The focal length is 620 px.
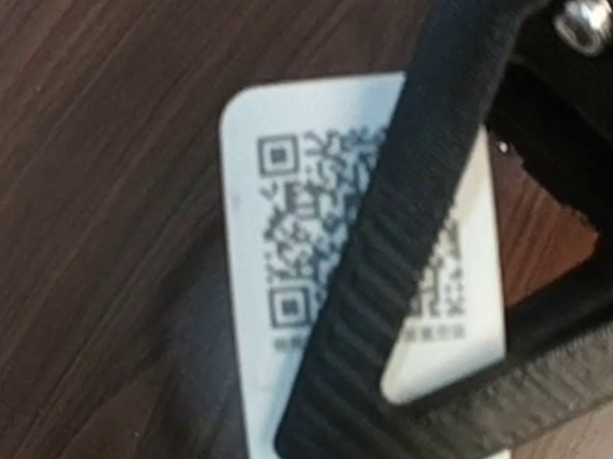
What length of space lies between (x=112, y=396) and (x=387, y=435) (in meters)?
0.154

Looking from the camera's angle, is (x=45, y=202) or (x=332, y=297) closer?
(x=332, y=297)

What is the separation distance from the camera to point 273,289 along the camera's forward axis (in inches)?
3.15

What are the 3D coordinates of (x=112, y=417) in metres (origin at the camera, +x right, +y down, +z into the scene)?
(-0.067, 0.063, 0.200)

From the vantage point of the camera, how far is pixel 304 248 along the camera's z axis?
0.262 ft

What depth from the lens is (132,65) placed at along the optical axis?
256 millimetres

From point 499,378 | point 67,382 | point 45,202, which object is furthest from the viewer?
point 45,202

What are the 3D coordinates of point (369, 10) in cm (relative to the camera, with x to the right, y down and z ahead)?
(2.6, -9.3, 25.2)

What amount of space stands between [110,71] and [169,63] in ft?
0.091

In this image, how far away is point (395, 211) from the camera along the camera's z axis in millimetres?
70

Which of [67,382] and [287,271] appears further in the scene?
[67,382]

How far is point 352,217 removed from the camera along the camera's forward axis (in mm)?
79

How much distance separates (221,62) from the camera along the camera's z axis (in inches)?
9.86

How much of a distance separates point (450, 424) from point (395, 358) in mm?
11

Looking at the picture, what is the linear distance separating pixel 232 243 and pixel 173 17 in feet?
0.699

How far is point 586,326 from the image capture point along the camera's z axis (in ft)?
0.223

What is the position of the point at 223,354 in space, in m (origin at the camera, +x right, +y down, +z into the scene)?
(-0.028, 0.041, 0.203)

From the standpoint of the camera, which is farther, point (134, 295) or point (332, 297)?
point (134, 295)

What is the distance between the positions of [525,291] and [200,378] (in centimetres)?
11.2

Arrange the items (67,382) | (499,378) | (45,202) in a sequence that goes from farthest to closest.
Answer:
(45,202) > (67,382) > (499,378)

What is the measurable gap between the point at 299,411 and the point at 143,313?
0.489 ft

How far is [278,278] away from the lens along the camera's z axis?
8.0cm

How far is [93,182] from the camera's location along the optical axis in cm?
23.6
